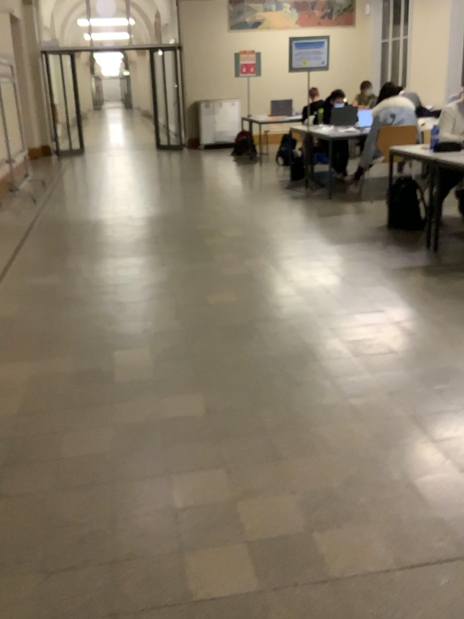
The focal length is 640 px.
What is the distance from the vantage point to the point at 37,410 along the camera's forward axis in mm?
2761

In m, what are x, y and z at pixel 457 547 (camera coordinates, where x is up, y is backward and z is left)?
(-0.70, -1.96, -0.67)

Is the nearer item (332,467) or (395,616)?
(395,616)

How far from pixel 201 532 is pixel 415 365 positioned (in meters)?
1.56

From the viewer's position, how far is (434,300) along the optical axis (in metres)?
4.04

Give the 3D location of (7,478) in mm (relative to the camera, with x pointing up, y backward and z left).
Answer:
(-604, -2294, 800)

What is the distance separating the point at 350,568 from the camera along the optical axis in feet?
6.16

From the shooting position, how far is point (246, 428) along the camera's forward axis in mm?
2613

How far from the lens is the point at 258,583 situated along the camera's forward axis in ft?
5.98

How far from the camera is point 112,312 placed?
3907 mm

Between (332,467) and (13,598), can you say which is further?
(332,467)

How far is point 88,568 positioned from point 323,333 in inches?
79.7

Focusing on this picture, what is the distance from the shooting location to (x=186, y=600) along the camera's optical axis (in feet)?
5.79

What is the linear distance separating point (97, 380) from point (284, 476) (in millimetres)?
1127

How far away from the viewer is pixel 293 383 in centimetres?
299

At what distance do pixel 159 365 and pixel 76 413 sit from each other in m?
0.57

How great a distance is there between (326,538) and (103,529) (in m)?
0.69

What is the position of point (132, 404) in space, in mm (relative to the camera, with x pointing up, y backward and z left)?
(-416, -2814, 435)

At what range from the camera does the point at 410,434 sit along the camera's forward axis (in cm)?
256

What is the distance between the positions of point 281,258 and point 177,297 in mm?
1106
